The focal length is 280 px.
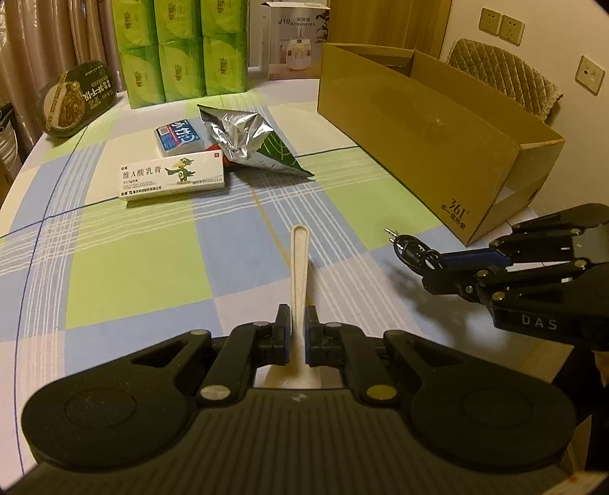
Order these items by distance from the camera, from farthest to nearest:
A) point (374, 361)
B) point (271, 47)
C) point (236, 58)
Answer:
point (271, 47), point (236, 58), point (374, 361)

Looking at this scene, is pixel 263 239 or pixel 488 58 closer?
pixel 263 239

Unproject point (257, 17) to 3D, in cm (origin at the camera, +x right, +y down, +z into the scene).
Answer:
(-9.7, -51.3, 49.4)

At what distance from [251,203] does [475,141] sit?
0.231 metres

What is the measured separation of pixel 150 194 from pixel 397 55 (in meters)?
0.462

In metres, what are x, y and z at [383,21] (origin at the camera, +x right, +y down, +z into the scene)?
(0.250, -0.662, 0.634)

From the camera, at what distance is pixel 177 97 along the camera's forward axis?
46.7cm

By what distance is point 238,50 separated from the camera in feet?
1.402

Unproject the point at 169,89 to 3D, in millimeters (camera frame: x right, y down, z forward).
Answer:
(-251, -295, 449)

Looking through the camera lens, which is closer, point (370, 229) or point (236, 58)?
point (370, 229)

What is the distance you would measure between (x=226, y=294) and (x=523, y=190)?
340 millimetres

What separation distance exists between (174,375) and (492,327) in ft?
0.839

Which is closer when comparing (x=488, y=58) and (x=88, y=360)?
(x=88, y=360)

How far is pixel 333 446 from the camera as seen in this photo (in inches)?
1.75

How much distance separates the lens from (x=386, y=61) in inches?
16.26

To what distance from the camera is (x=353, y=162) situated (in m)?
0.356

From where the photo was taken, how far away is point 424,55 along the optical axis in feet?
1.329

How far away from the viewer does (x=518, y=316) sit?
0.099 m

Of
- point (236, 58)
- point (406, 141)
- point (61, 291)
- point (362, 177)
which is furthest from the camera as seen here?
point (236, 58)

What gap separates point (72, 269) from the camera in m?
0.218

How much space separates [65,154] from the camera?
350mm

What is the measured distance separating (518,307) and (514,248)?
72 mm

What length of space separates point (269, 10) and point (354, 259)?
53.3cm
